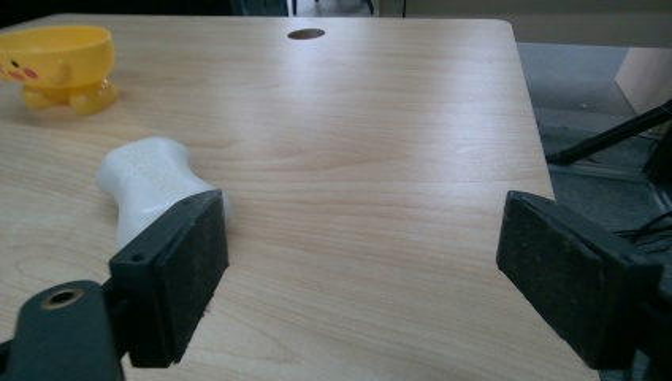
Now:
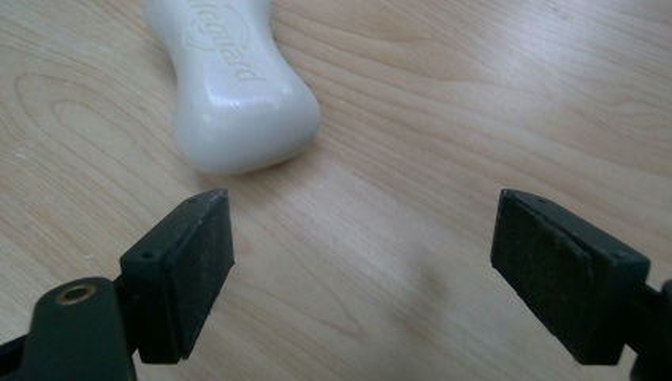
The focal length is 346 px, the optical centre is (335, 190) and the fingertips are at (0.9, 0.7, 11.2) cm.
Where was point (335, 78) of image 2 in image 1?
[247, 189]
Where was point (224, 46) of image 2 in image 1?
[151, 177]
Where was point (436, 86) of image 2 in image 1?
[323, 173]
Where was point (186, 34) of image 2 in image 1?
[124, 177]
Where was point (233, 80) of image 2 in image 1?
[158, 193]
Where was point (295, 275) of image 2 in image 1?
[228, 328]
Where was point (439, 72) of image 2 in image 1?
[324, 165]
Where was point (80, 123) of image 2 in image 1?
[40, 270]
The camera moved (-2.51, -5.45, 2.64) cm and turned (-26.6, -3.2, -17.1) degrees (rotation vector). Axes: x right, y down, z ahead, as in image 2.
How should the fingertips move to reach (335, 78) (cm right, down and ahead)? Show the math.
Match in image 1: (247, 189)
Lens distortion: small
Corrected for the turn = (247, 189) rotated by (26.6, 3.2, 17.1) degrees = (288, -9)
Parallax in y = -9 - 78 = -87 px
Pixels from centre = -9 - 190 = -199 px
Depth = (focal length · move down - pixels from centre · move ahead) / parallax = (346 · (-5.45) - (-199) · 2.64) / (-87) = (-1885.7 - (-525.36)) / (-87) = -1360.34 / (-87) = 15.6 cm
Right of the camera = (x - centre x) · depth / focal length = (335 - 335) · 15.6 / 346 = 0.0 cm
Down from the camera = (y - centre y) · depth / focal length = (78 - 190) · 15.6 / 346 = -5.0 cm
Offset = (right, down, depth) - fingertips = (0.0, -5.0, 15.6) - (0.9, 0.7, 11.2) = (-0.9, -5.7, 4.4) cm
Between the fingers? no
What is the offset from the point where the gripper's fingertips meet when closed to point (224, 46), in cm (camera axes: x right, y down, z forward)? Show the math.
Match in image 1: (151, 177)
Lens distortion: small
Corrected for the turn = (151, 177) rotated by (26.6, 3.2, 17.1) degrees = (185, -58)
Parallax in y = -58 - 46 = -104 px
Pixels from centre = -58 - 190 = -248 px
Depth = (focal length · move down - pixels from centre · move ahead) / parallax = (346 · (-5.45) - (-248) · 2.64) / (-104) = (-1885.7 - (-654.72)) / (-104) = -1230.98 / (-104) = 11.8 cm
Right of the camera = (x - centre x) · depth / focal length = (224 - 335) · 11.8 / 346 = -3.8 cm
Down from the camera = (y - centre y) · depth / focal length = (46 - 190) · 11.8 / 346 = -4.9 cm
Offset = (right, down, depth) - fingertips = (-3.8, -4.9, 11.8) - (0.9, 0.7, 11.2) = (-4.7, -5.6, 0.6) cm
Between the fingers? no
